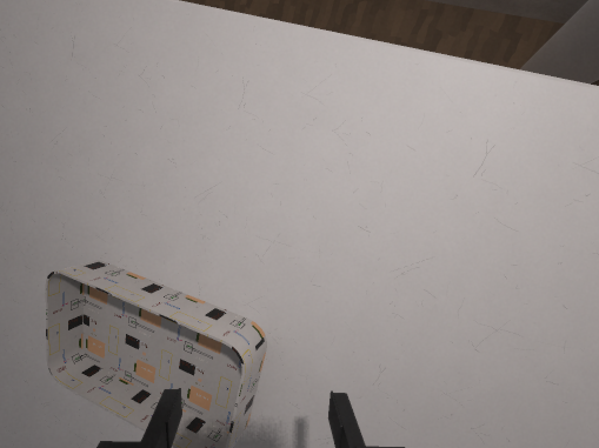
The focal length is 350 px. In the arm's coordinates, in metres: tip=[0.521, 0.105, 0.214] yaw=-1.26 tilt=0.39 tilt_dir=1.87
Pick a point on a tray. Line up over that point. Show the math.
Tray: pixel (153, 354)
Where the gripper would land: (326, 301)
Error right in the image ≈ -0.162 m
Error up in the image ≈ -0.081 m
Image right, in the arm's axes = (cos(yaw), sin(yaw)) = (cos(-1.26), sin(-1.26)) = (0.306, -0.952)
Image up, in the arm's axes = (-sin(yaw), cos(yaw)) = (0.952, 0.306)
Move = error right * image right + error up * image up = -0.162 * (0.306, -0.952) + (-0.081) * (0.952, 0.306) = (-0.127, 0.129) m
Goal = tip + move = (0.521, 0.105) + (-0.127, 0.129) = (0.394, 0.234) m
Distance to move = sqrt((-0.127)^2 + 0.129^2) = 0.181 m
Lined up before the move (within 0.02 m)? 0.181 >= 0.02, so no
